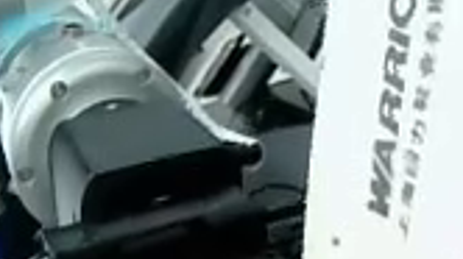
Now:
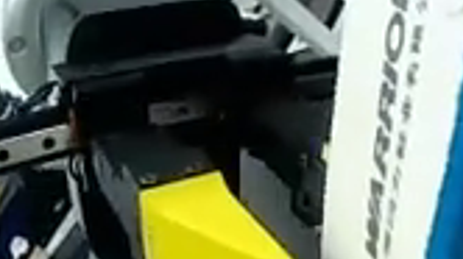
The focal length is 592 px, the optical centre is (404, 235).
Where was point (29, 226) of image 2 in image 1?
[12, 252]
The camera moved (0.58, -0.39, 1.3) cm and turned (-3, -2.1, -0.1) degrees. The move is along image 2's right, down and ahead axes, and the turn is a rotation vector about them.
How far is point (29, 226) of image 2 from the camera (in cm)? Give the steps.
Match in image 1: (12, 252)
Lens distortion: too large to triangulate
Estimated depth ≈ 334.7 cm
